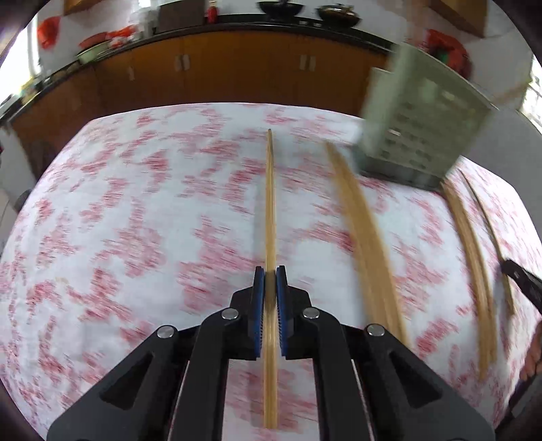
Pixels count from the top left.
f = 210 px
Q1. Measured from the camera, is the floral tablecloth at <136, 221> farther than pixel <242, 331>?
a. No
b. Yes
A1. b.

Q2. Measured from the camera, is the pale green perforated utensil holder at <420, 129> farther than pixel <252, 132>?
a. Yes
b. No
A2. b.

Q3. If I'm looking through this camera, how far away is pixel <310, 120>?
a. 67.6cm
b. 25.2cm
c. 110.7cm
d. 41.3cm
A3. b.

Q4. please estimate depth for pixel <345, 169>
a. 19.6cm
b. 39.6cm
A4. a.

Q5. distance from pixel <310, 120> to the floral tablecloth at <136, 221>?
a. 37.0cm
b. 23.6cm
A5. b.

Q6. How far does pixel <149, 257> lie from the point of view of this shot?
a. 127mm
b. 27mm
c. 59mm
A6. a.

